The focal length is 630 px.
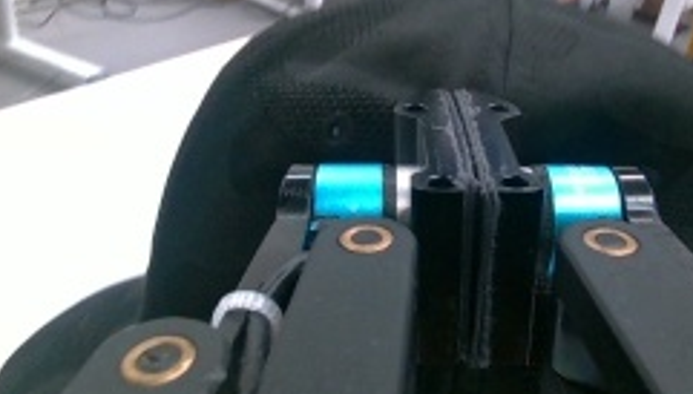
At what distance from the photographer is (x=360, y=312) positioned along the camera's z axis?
0.211 ft

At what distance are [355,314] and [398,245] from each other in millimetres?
13

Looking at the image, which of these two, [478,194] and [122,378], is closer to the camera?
[122,378]

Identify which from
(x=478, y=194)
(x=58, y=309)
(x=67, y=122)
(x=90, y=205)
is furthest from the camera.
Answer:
(x=67, y=122)

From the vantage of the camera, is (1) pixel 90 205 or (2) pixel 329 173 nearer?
(2) pixel 329 173

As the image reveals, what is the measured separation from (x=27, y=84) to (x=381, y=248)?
77.14 inches

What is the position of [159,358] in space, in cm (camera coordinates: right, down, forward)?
(-1.7, 1.5, 6.2)

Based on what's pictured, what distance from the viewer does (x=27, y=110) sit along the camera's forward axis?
444mm

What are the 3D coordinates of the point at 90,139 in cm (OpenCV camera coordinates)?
(-16.6, -3.8, 41.9)

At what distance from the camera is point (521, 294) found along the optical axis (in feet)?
0.30

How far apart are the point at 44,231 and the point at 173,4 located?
2.34 m

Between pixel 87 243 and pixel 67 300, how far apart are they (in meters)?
0.04

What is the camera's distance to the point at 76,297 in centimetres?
30.0

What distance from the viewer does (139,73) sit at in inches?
20.41

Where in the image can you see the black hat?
(536,64)

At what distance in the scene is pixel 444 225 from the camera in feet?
0.29

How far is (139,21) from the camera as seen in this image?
2.28 m

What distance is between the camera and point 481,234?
0.293ft
